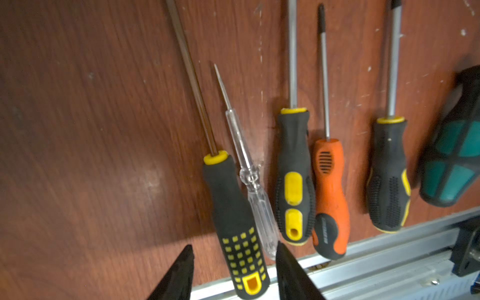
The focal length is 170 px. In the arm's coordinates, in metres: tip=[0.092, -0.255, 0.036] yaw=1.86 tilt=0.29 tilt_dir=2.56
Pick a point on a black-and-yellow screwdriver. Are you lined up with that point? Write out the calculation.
Black-and-yellow screwdriver: pixel (234, 221)
Spot straight below the gripper: (232, 244)
Gap right in the picture: about 0.001 m
Gap up in the picture: about 0.013 m
Picture right, in the arm's axes = (cos(yaw), sin(yaw)) = (cos(1.86), sin(1.86)) = (-0.285, 0.958)
Picture up, in the arm's axes = (-sin(yaw), cos(yaw)) = (-0.958, -0.285)
Move = gap right * picture right + gap up * picture up = 0.001 * (-0.285, 0.958) + 0.013 * (-0.958, -0.285) = (-0.013, -0.003) m
New position = tip + move = (0.092, -0.255) + (-0.013, -0.003) = (0.079, -0.258) m
Distance to move = sqrt((-0.013)^2 + (-0.003)^2) = 0.013 m
Lined up (within 0.02 m)? 0.013 < 0.02, so yes
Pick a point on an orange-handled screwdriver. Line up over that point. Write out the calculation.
Orange-handled screwdriver: pixel (332, 218)
Spot straight below the gripper: (232, 244)
Gap right in the picture: about 0.070 m
Gap up in the picture: about 0.004 m
Picture right, in the arm's axes = (cos(yaw), sin(yaw)) = (cos(1.86), sin(1.86)) = (-0.285, 0.958)
Picture up, in the arm's axes = (-sin(yaw), cos(yaw)) = (-0.958, -0.285)
Move = gap right * picture right + gap up * picture up = 0.070 * (-0.285, 0.958) + 0.004 * (-0.958, -0.285) = (-0.024, 0.066) m
New position = tip + move = (0.092, -0.255) + (-0.024, 0.066) = (0.068, -0.189) m
Distance to move = sqrt((-0.024)^2 + 0.066^2) = 0.070 m
Already lined up (within 0.02 m)? 0.070 >= 0.02, so no
